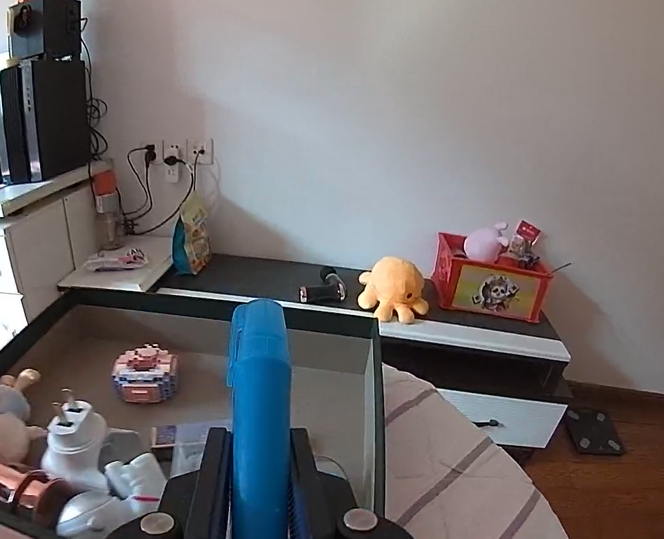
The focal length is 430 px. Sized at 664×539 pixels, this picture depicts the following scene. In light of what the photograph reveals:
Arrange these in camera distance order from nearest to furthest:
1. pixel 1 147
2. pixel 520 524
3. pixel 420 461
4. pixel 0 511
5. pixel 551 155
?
pixel 0 511 < pixel 520 524 < pixel 420 461 < pixel 1 147 < pixel 551 155

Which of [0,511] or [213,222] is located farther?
[213,222]

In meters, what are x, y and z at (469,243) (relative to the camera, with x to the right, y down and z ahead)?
(0.400, -0.084, 1.196)

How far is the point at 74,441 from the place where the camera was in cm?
18.4

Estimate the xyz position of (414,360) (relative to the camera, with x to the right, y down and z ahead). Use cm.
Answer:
(22.3, 23.4, 109.4)

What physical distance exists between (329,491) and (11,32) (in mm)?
1368

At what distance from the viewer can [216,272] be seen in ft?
4.099

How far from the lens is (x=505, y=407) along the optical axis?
3.499 feet

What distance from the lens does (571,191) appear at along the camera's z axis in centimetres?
123.1

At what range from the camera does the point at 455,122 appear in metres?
1.194

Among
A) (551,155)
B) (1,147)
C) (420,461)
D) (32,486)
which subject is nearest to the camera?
(32,486)

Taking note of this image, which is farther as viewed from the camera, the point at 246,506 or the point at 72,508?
the point at 72,508

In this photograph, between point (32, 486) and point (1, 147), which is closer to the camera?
point (32, 486)

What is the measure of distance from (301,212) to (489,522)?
116.5cm

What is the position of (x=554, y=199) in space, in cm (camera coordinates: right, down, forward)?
(73.1, -25.0, 124.8)

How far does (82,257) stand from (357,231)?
0.863 metres

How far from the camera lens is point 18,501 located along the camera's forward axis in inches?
5.68

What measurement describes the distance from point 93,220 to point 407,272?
963mm

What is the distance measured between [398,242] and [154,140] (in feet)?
2.763

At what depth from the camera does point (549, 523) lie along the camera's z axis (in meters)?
0.223

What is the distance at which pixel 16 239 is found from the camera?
2.787 feet

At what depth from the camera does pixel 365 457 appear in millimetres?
262

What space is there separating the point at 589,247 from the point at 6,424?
156.7 centimetres
